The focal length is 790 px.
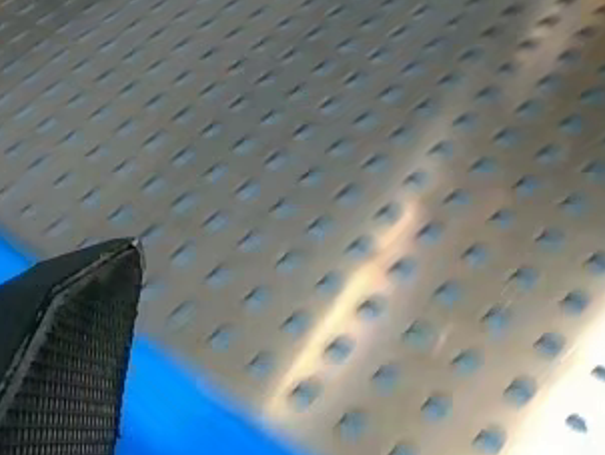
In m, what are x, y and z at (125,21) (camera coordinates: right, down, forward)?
(-0.088, -0.102, 0.386)

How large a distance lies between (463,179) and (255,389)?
0.105m

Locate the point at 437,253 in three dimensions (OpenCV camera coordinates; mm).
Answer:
(45, 8, 266)

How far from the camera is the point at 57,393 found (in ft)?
0.255

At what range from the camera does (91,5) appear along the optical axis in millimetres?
399

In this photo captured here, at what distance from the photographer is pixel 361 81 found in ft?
1.083

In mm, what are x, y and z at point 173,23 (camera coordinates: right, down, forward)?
(-63, -99, 378)

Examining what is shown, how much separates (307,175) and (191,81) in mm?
83

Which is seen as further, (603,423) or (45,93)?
(45,93)

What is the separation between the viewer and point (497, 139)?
29.5 centimetres

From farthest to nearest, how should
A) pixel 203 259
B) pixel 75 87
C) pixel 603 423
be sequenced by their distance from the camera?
1. pixel 75 87
2. pixel 203 259
3. pixel 603 423

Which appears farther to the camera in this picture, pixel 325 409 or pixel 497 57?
pixel 497 57

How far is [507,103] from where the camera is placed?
1.005ft

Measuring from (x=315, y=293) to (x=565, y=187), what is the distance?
0.095 m

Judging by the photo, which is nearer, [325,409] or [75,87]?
[325,409]

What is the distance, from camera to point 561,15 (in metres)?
0.335

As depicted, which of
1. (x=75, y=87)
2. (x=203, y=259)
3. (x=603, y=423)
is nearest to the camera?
(x=603, y=423)

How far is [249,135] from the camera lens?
31.9 cm

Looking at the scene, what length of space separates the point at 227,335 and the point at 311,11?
0.573 ft

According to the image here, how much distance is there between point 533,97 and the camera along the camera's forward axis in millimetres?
306

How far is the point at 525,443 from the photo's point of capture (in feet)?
0.733

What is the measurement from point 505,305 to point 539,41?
0.135 meters

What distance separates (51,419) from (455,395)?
174mm
